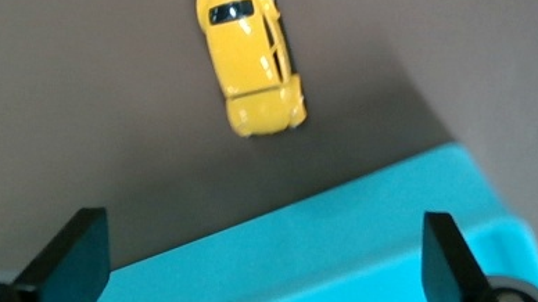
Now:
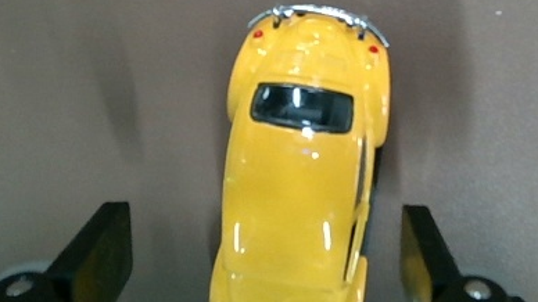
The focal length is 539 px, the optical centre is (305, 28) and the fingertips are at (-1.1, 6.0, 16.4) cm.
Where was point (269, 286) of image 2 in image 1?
[252, 100]
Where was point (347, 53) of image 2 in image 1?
out of view
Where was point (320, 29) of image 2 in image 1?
out of view
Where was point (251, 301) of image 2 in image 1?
[248, 111]
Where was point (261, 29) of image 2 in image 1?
out of view
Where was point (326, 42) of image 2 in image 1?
out of view
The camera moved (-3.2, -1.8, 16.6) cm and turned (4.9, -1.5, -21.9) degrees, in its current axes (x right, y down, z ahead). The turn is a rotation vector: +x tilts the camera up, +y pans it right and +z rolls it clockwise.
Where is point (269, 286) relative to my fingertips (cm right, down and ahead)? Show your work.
Match in image 1: (252, 100)
Lens distortion: small
Without the rotation = (252, 100) rotated by (-4.9, 1.5, 21.9) degrees = (233, 123)
Shift in y = 123 - 286 = -163 px
Pixels from centre = 123 - 28 = 95 px
Depth = (focal length × move down - pixels from centre × move ahead) / shift = (539 × (-1.8) - 95 × 16.6) / (-163) = (-970.2 - 1577) / (-163) = -2547.2 / (-163) = 15.6 cm
Right of the camera = (x - centre x) × depth / focal length = (269 - 305) × 15.6 / 539 = -1.0 cm
Down from the camera = (y - centre y) × depth / focal length = (286 - 28) × 15.6 / 539 = 7.5 cm
Offset = (right, down, depth) - fingertips = (-1.0, 7.5, 15.6) - (-1.1, 6.0, 16.4) = (0.1, 1.5, -0.8) cm
Between the fingers? maybe
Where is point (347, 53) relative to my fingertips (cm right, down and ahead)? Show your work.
Match in image 1: out of view, so can't triangulate
Depth by eye ≈ 14.6 cm
Right of the camera = (x - centre x) × depth / focal length = (347 - 305) × 14.6 / 539 = 1.1 cm
Down from the camera = (y - centre y) × depth / focal length = (53 - 28) × 14.6 / 539 = 0.7 cm
Offset = (right, down, depth) - fingertips = (1.1, 0.7, 14.6) - (-1.1, 6.0, 16.4) = (2.2, -5.3, -1.8) cm
Between the fingers? no
